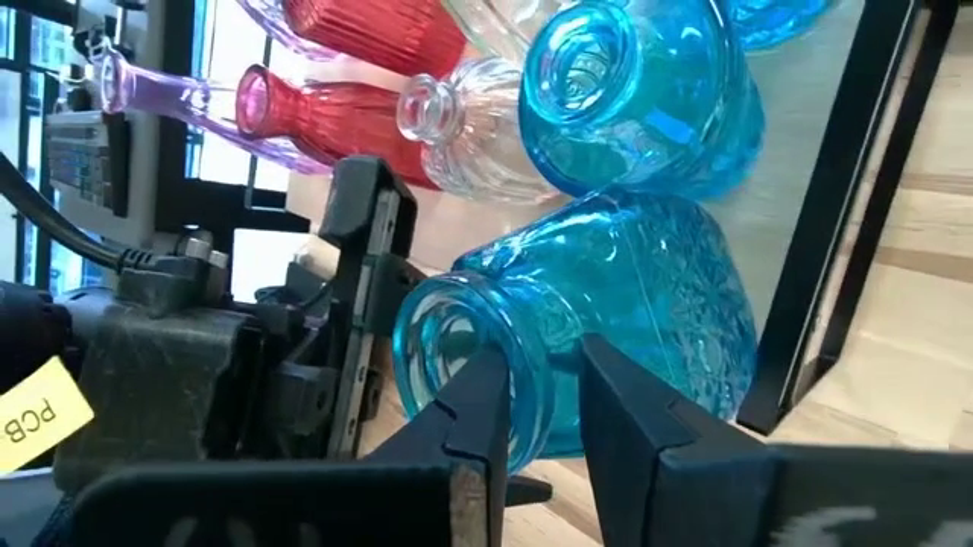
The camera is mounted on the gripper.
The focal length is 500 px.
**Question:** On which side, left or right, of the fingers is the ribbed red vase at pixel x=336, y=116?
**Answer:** Confirmed: left.

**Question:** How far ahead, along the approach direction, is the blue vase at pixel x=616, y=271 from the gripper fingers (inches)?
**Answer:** The blue vase at pixel x=616, y=271: 1.0 inches.

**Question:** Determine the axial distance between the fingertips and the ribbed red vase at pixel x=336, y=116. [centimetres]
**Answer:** 17.6 centimetres more.

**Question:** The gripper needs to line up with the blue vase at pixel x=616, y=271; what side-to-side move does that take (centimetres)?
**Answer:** Looks like 2.1 centimetres right.

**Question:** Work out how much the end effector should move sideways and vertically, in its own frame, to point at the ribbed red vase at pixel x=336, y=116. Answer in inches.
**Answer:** Move 3.7 inches left and 1.7 inches up.

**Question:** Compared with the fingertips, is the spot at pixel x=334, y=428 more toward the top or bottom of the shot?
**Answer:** The spot at pixel x=334, y=428 is closer to the bottom edge than the fingertips.

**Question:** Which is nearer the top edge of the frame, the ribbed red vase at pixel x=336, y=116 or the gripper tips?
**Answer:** The ribbed red vase at pixel x=336, y=116 is closer to the top edge than the gripper tips.

